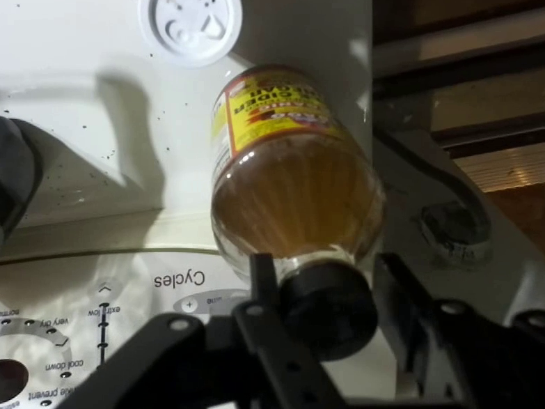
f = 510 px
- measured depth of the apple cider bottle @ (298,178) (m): 0.187
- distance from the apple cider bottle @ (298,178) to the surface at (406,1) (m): 1.075
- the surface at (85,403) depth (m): 0.090
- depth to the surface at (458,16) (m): 1.156
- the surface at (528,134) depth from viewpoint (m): 1.216
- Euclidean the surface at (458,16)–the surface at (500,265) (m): 0.647
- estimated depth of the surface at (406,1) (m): 1.136
